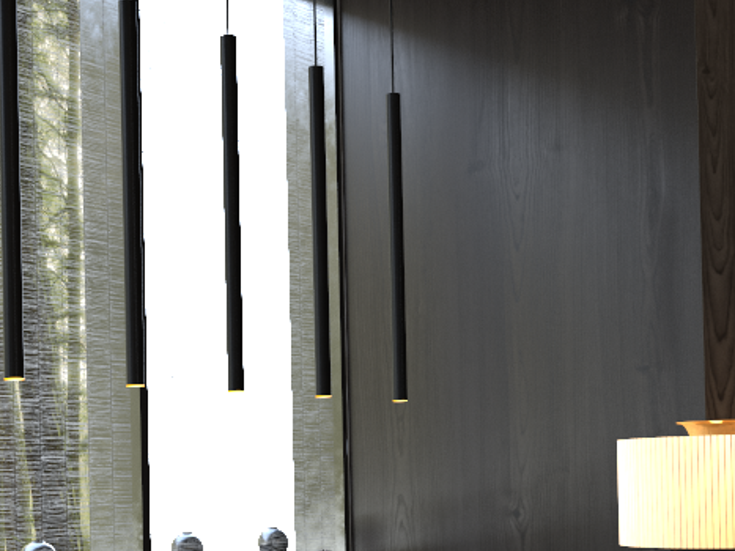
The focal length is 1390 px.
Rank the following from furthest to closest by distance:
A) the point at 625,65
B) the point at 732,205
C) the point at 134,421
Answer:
the point at 625,65
the point at 134,421
the point at 732,205

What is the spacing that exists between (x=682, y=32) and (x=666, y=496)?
4.24m

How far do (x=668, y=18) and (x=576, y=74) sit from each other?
0.48 meters

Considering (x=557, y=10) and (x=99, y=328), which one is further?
(x=557, y=10)

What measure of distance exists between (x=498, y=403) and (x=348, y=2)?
233 centimetres

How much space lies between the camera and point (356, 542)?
724 centimetres

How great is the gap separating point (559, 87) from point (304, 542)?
8.73 ft

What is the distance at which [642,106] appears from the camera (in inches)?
259

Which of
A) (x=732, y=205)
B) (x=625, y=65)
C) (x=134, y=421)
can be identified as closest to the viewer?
(x=732, y=205)

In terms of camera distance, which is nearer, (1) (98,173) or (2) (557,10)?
(1) (98,173)

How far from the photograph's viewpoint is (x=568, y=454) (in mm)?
6582

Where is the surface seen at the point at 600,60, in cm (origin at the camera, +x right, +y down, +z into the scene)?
(106, -97, 673)

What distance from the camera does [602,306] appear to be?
6574 millimetres

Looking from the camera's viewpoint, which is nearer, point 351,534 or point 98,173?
point 98,173

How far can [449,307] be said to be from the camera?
278 inches

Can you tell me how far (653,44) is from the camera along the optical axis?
6.58 meters

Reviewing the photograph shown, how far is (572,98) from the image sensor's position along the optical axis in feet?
22.3

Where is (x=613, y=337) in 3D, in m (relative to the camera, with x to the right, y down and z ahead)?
(1.12, 0.29, 6.52)

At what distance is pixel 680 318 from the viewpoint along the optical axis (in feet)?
20.8

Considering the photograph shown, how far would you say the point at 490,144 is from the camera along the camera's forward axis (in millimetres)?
7025

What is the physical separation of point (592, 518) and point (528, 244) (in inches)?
53.0

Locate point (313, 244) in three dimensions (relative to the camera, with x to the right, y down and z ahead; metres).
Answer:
(-0.21, -0.11, 5.38)

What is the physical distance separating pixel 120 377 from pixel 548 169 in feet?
7.44
